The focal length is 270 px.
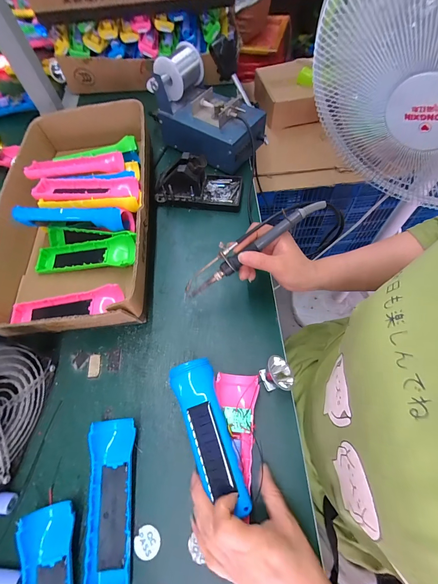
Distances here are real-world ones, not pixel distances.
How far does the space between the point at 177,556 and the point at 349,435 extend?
0.230 m

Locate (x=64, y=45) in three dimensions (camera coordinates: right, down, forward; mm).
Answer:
(-347, -556, 599)

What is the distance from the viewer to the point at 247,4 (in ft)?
3.664

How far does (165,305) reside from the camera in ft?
1.330

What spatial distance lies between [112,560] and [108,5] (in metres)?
0.901

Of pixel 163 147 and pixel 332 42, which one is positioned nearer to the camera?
pixel 332 42

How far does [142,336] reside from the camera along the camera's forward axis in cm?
38.3

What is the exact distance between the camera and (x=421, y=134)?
35.8 cm

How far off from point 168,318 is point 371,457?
0.945 ft

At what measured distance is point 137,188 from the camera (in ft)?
1.421

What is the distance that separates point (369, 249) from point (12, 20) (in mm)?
702

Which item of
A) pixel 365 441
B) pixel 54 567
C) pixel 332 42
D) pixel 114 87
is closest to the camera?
pixel 365 441

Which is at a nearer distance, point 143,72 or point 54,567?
point 54,567

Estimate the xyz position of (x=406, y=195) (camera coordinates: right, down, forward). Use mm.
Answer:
(359, -185, 509)

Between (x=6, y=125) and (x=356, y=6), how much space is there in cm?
78.0

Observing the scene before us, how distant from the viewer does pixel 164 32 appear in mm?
599

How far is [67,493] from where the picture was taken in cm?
30.1

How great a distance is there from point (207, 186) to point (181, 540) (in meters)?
0.510

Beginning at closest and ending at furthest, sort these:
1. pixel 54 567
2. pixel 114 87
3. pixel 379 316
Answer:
pixel 379 316 → pixel 54 567 → pixel 114 87

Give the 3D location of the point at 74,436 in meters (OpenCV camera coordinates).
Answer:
(-0.180, 0.180, 0.330)

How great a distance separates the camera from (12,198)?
16.53 inches

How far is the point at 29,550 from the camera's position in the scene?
0.871 feet

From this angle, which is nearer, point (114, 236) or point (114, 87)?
point (114, 236)
